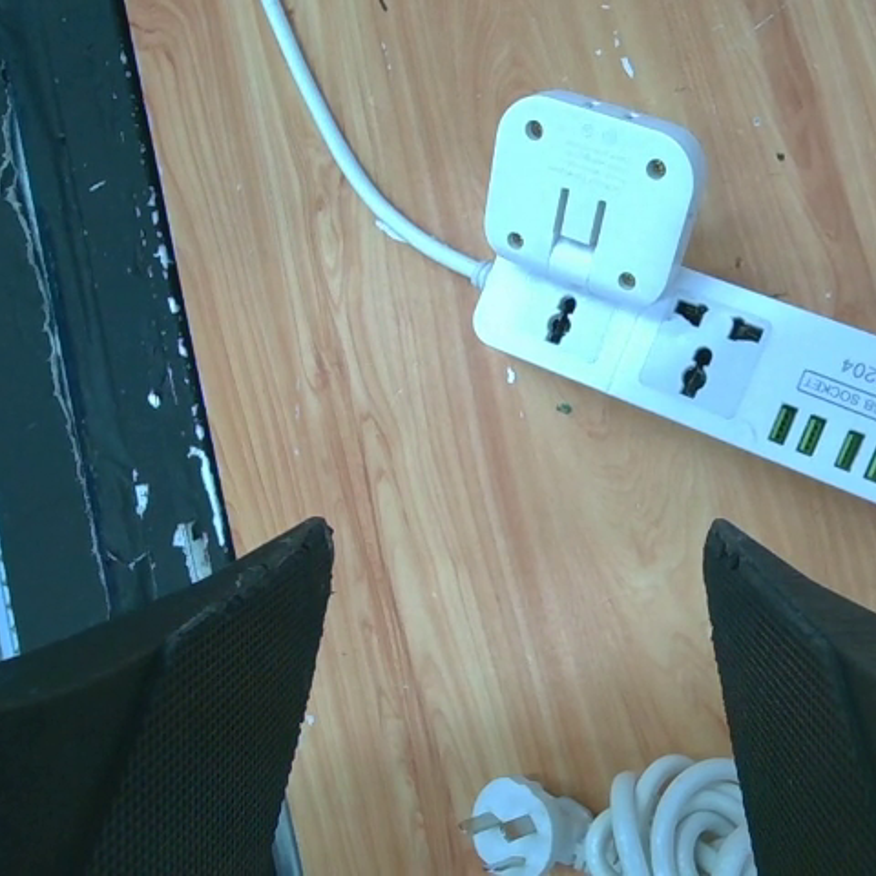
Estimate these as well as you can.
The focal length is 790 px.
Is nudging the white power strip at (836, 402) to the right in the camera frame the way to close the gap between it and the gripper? no
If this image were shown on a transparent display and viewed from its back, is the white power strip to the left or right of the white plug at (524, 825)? left
